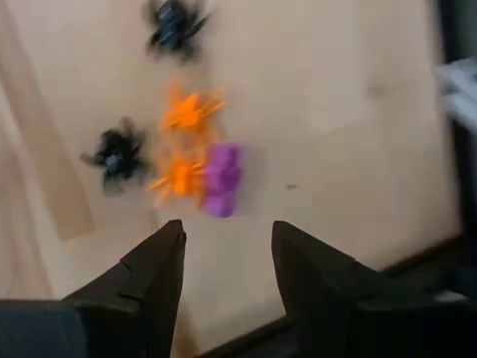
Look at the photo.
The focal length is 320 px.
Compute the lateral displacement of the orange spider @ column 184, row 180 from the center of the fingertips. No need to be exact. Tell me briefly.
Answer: 2cm left, more or less.
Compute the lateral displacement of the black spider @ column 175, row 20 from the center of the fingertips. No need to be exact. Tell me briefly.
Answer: 2cm left, more or less.
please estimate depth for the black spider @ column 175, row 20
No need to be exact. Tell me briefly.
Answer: 15cm.
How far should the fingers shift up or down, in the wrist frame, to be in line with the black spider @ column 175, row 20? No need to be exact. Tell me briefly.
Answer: Roughly 7cm up.
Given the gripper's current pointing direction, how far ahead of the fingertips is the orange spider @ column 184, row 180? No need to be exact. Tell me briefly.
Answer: The orange spider @ column 184, row 180: 5cm.
